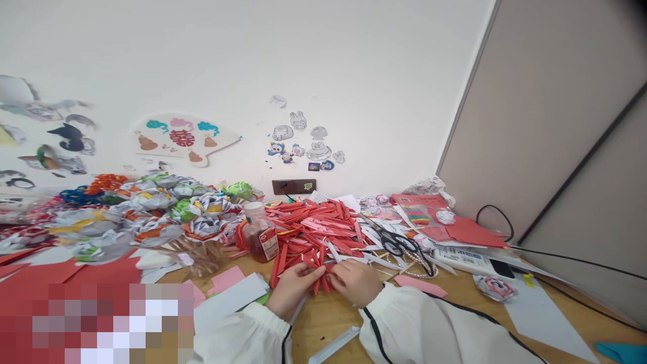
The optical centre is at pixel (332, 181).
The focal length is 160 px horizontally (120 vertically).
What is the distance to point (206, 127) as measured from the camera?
0.508 m

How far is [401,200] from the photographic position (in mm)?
624

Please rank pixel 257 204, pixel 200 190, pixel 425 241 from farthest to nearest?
1. pixel 425 241
2. pixel 257 204
3. pixel 200 190

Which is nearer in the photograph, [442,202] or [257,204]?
[257,204]

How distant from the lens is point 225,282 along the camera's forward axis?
1.144 feet

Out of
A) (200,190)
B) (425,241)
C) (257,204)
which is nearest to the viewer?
(200,190)

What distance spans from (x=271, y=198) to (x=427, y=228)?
57.9 centimetres

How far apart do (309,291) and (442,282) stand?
0.930 ft

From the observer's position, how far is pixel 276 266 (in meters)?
0.381

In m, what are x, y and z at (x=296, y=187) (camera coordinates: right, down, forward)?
(-0.145, 0.034, 0.644)

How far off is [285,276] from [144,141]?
0.665 meters

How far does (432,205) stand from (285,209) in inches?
22.10

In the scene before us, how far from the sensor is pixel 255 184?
62.9cm

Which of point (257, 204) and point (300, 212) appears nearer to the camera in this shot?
point (257, 204)

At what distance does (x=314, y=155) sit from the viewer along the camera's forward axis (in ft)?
1.947

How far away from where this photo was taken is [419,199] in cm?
65.5

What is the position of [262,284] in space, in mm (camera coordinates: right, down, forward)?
(-142, 280, 327)

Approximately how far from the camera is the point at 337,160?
61.4cm

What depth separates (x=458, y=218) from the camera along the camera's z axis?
0.565m

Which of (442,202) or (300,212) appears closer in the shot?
(300,212)

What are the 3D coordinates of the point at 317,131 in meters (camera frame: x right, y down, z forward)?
(-0.053, -0.229, 0.557)

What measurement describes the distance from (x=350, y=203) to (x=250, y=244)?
35.2 centimetres

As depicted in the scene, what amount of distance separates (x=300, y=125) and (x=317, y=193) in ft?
1.104
